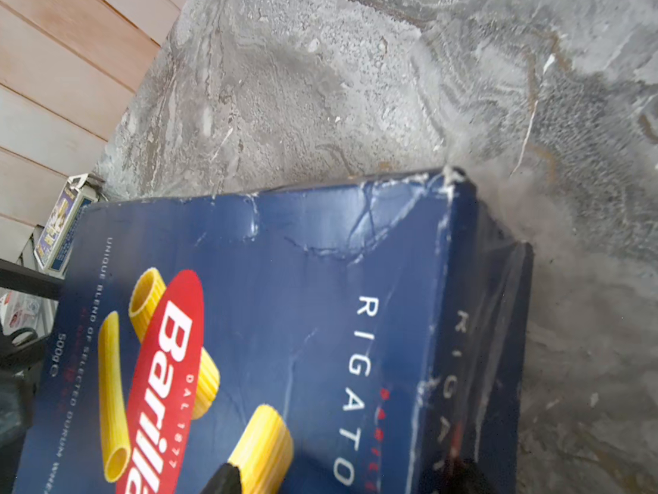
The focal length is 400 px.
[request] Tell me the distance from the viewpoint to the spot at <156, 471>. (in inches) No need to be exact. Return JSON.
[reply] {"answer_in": 5}
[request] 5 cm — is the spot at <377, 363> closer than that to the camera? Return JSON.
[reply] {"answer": false}
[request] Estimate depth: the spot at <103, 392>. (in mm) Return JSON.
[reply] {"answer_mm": 157}
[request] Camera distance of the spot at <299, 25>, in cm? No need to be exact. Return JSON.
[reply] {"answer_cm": 29}
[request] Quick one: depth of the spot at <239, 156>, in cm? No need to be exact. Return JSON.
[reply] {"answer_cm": 29}
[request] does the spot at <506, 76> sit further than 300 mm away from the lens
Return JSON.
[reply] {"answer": false}
